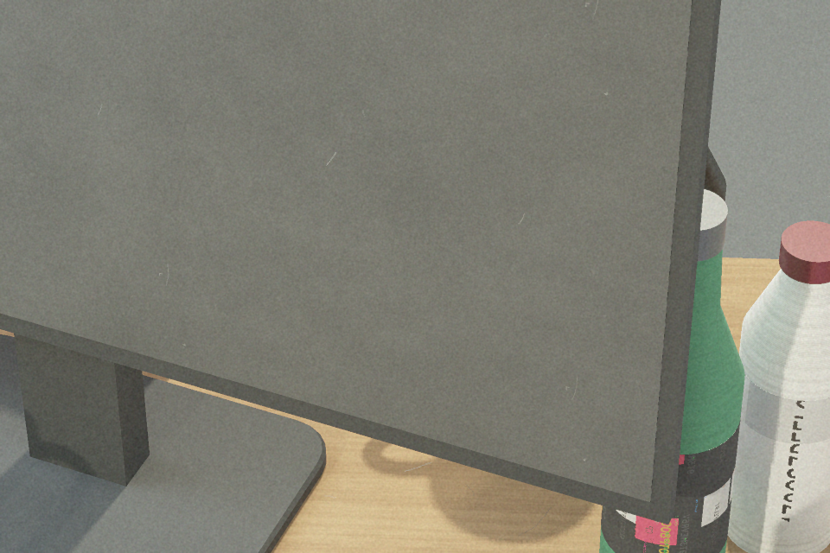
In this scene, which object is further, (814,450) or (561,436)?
(814,450)

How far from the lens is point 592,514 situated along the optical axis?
4.173 feet

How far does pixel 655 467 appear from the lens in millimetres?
1105

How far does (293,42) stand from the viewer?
41.02 inches

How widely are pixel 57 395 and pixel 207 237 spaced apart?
16.6cm

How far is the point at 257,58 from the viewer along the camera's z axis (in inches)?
41.53

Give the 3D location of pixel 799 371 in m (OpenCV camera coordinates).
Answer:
(0.176, 0.043, 1.168)

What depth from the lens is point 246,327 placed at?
1154 mm

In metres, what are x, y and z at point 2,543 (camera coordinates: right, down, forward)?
(-0.201, 0.130, 1.242)

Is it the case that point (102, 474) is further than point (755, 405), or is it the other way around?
point (102, 474)

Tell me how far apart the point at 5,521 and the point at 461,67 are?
1.257 feet

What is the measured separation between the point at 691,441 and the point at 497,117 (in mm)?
198

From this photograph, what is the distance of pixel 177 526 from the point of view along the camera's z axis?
1.25 meters

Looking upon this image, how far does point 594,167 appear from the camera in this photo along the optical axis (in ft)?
3.34

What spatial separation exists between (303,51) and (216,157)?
80mm

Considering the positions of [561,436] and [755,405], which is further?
[755,405]

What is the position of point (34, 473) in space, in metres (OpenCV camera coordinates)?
(-0.191, 0.099, 1.280)

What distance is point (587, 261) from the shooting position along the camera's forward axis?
104.9 cm

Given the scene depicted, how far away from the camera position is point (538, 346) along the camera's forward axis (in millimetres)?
1089

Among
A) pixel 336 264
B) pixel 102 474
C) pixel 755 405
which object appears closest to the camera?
pixel 336 264

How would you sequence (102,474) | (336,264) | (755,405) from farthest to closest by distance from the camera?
(102,474), (755,405), (336,264)

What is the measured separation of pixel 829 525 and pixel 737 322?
6.81 inches

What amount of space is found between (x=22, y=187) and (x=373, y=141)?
19.1 centimetres
